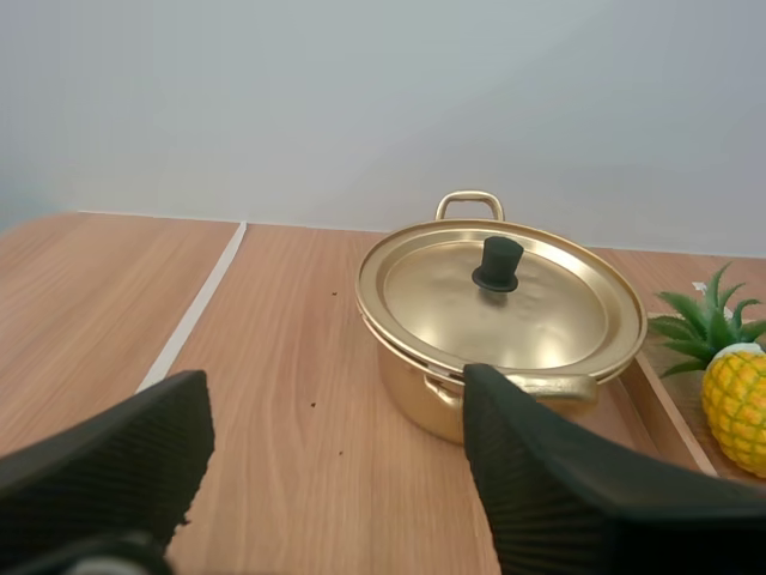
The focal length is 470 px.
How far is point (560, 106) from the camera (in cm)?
42.7
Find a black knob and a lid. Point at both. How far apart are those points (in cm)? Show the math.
Black knob: at (500, 256), depth ≈ 27.0 cm
Lid: at (496, 292), depth ≈ 27.5 cm
Gap across the image ≈ 2.1 cm
Depth gap = 27.5 − 27.0 = 0.5 cm
Distance = √(gap across the image² + depth gap²) = √(2.1² + 0.5²) = 2.2 cm
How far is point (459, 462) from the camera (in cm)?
26.6
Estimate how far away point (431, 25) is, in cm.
39.6
